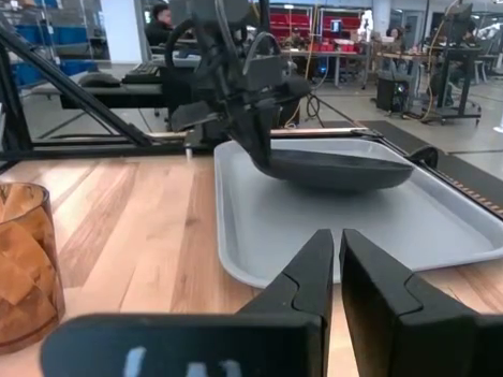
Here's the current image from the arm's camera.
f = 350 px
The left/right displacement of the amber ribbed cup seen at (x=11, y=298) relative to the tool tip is 0.223 m left.
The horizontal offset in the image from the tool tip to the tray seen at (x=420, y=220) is 0.142 m right.
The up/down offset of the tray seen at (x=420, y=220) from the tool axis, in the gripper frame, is 0.143 m down.
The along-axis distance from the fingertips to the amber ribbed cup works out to 0.109 m.
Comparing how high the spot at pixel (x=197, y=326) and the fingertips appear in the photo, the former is lower.
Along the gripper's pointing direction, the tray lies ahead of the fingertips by 0.310 m.
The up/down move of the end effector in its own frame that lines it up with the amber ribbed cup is 0.107 m down.
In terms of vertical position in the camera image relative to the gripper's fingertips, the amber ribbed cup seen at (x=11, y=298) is further down.
